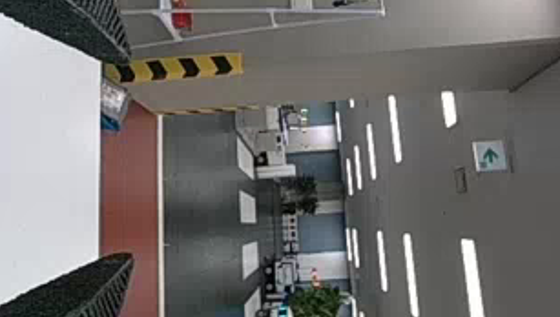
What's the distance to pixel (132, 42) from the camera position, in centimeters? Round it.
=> 226 centimeters.
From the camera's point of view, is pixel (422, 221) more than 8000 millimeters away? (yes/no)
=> No.
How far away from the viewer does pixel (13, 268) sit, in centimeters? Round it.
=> 41 centimeters.
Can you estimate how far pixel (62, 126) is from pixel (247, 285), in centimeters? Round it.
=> 660 centimeters.
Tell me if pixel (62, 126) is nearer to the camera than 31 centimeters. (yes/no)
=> No.
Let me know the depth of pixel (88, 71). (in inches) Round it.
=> 23 inches.
